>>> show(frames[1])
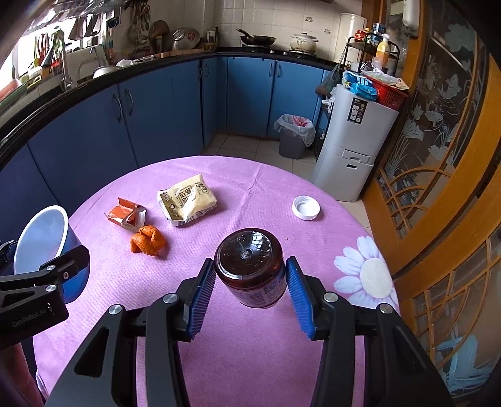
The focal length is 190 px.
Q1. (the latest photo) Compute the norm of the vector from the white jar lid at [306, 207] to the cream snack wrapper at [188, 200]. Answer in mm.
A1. 171 millimeters

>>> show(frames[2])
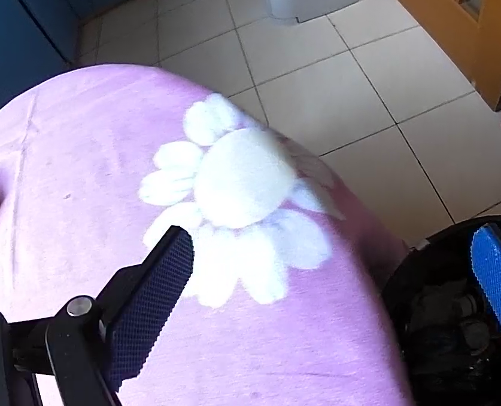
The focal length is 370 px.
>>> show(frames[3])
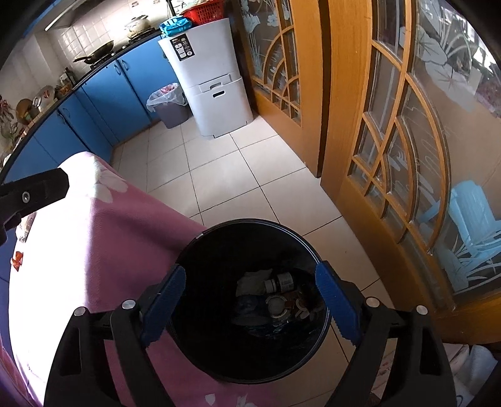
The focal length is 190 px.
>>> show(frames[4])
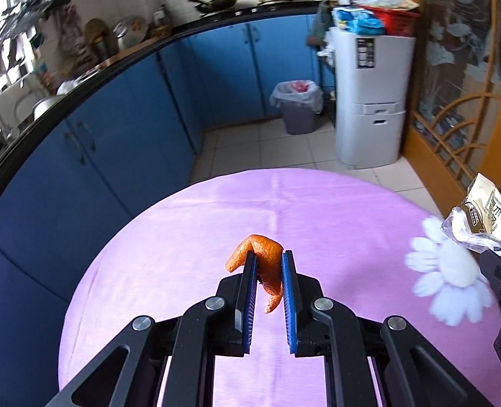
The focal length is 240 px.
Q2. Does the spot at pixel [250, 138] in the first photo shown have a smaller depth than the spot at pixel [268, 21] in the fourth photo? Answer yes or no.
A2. no

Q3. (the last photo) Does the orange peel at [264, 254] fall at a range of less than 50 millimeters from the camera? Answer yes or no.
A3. no

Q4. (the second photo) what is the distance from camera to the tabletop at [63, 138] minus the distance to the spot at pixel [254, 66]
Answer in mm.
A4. -784 millimeters

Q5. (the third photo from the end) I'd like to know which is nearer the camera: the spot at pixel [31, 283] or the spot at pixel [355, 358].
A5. the spot at pixel [355, 358]

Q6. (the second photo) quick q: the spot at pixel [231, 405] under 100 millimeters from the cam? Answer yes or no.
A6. no

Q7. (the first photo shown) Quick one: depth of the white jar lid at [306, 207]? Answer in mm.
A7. 281 millimeters

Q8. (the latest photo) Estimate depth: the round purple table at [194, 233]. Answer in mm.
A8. 292 millimeters

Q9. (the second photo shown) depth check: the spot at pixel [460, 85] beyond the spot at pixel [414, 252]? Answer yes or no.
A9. yes

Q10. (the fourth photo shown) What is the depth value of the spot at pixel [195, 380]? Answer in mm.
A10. 46 millimeters

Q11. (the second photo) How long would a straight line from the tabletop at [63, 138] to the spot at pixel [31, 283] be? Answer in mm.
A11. 118 millimeters

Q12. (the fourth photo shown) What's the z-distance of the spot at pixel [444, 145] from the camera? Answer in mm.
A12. 727 millimeters

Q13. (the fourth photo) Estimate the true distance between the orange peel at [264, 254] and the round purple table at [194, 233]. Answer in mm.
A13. 189 millimeters

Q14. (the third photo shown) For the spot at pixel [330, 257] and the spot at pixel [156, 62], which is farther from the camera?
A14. the spot at pixel [156, 62]

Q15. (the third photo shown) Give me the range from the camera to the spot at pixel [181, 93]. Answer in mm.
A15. 1156 millimeters

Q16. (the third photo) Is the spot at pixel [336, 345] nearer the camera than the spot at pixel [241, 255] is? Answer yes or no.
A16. no

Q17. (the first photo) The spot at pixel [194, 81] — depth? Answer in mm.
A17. 955 millimeters

